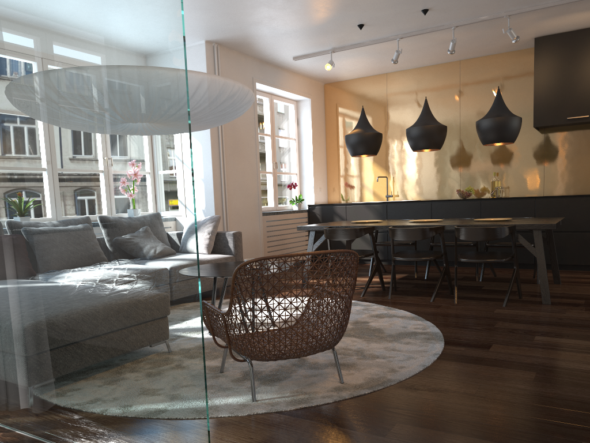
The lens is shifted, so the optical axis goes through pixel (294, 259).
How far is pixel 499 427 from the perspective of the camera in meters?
2.08

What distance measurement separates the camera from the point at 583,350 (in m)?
3.02

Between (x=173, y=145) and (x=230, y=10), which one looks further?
(x=230, y=10)

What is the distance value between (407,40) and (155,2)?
5.20 metres

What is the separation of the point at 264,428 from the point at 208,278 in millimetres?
3027

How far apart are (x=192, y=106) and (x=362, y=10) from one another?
9.81 ft

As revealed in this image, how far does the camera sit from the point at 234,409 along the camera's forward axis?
2.34 metres

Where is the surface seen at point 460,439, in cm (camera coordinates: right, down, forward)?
(64, 70, 199)

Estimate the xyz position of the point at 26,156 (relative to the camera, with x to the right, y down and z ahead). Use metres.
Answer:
(-1.03, -0.40, 1.95)

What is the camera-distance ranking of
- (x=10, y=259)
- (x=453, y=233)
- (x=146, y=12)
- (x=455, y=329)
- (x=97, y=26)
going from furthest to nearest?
(x=453, y=233), (x=455, y=329), (x=10, y=259), (x=97, y=26), (x=146, y=12)

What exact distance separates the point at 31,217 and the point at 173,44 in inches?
37.1

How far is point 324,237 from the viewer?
543cm

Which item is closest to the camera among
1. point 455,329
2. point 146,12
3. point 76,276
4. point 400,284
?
point 146,12

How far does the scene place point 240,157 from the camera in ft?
20.9

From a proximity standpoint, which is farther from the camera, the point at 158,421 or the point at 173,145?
the point at 158,421

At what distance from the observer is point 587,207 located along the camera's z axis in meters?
5.85

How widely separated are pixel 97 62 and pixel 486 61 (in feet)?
21.1

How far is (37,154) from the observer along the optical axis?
1.91m

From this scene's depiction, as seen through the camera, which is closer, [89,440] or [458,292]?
[89,440]

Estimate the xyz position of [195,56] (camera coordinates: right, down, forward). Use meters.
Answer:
(-1.14, -2.33, 5.85)

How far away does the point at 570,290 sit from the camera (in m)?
4.85

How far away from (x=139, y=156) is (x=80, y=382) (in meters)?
0.91

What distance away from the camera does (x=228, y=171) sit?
6.17m
